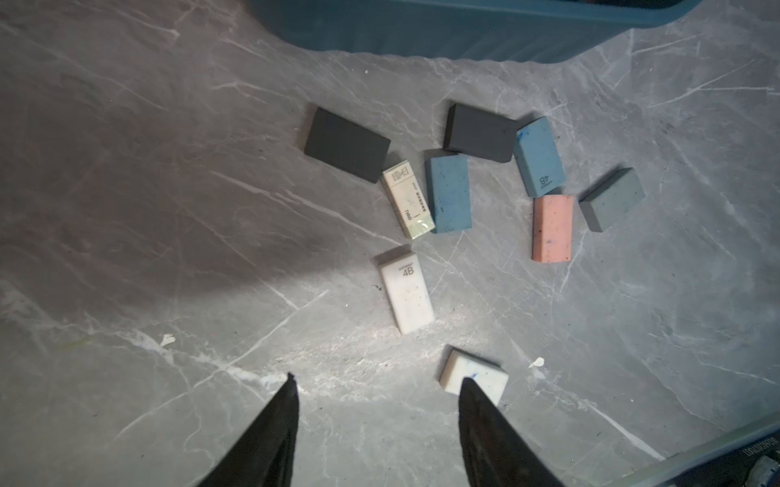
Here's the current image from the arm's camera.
- If someone looks at this photo as it is, which side, left or right, should they search for the blue eraser located at (537, 156)?
= right
- If this photo were flipped horizontally, left to right, would the small white eraser located at (402, 272) be on the left or right side of the blue eraser located at (537, 156)?
= right
